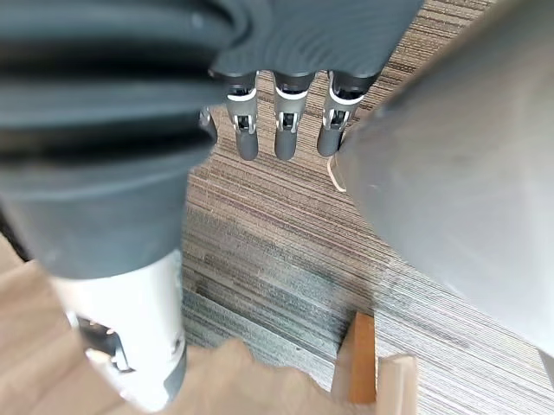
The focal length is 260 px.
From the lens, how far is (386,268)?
0.54 m

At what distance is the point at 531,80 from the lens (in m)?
0.07

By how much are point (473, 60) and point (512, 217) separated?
5.4cm

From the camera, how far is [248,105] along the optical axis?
135 millimetres

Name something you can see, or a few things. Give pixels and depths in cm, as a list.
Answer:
- floor (285, 233): 60.1 cm

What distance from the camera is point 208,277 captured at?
70.1 cm

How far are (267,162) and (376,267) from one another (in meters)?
0.33

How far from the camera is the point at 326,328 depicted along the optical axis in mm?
615

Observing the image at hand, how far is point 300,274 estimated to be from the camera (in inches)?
23.97

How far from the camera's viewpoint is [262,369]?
1.145 ft

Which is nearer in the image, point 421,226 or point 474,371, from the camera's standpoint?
point 421,226

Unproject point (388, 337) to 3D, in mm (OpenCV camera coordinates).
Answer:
(257, 261, 570)

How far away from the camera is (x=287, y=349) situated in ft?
2.19

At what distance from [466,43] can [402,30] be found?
1.64 inches

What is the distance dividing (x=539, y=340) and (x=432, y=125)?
9.6 centimetres

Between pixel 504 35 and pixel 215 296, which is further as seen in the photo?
pixel 215 296

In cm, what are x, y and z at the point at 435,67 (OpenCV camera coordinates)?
(6.3, -5.8, 10.0)

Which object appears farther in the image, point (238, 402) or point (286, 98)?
point (238, 402)
